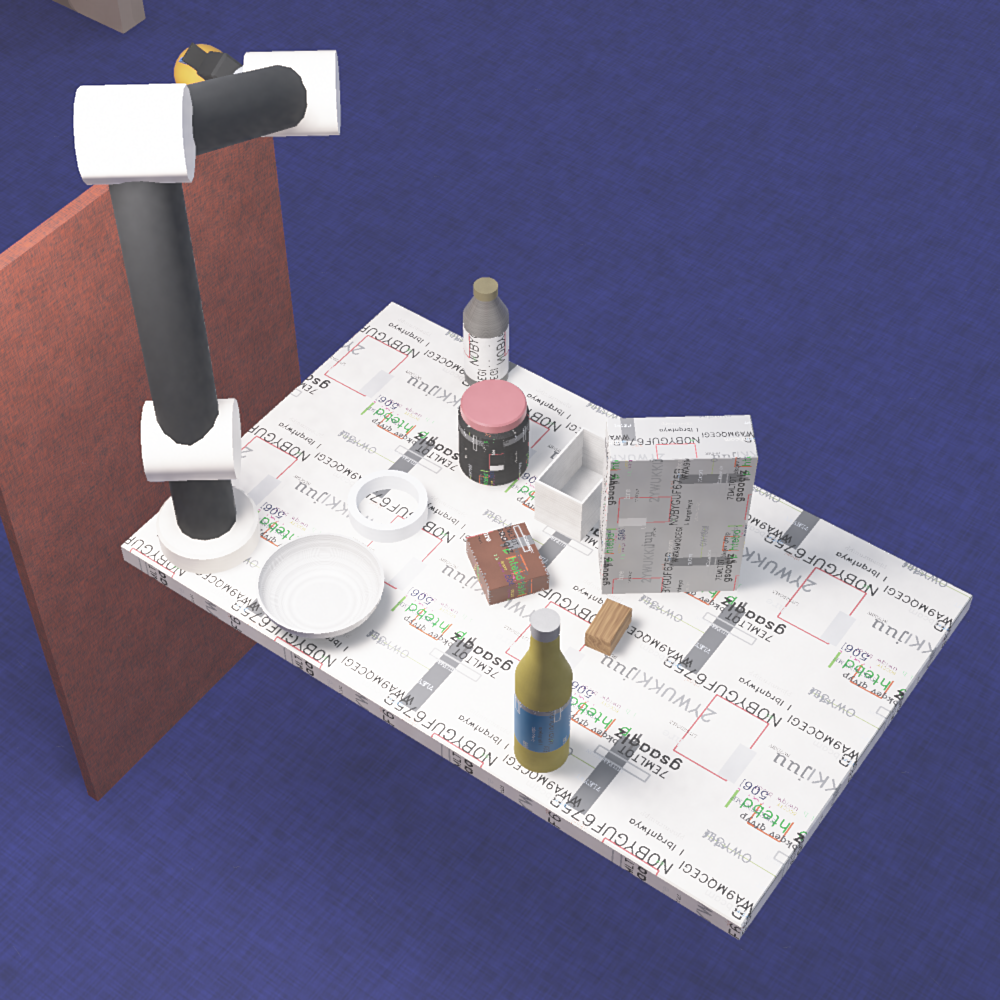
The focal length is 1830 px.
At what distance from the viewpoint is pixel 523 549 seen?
6.987 feet

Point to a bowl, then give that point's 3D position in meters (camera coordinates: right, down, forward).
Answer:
[320,585], at (-0.208, 0.099, 2.126)

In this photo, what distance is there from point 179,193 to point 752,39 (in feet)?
8.497

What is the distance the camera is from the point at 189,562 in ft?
6.971

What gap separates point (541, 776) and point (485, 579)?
0.255 m

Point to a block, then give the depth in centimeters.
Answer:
(608, 627), 205.8 centimeters

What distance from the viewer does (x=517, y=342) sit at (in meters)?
3.463

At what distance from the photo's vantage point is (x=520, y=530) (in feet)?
7.049

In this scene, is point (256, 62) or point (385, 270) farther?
point (385, 270)

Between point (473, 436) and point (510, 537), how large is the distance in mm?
130

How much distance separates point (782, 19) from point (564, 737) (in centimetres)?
265.6

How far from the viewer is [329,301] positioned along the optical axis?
11.604ft

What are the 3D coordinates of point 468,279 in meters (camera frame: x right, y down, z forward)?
(-0.062, -0.431, 3.578)

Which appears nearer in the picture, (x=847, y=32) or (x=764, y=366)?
(x=764, y=366)

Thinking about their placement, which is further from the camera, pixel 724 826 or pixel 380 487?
pixel 380 487

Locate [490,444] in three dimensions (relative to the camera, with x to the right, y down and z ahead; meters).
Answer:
(-0.011, -0.066, 2.170)

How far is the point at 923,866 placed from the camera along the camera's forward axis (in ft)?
8.953

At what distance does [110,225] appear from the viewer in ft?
7.224

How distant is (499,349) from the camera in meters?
2.292
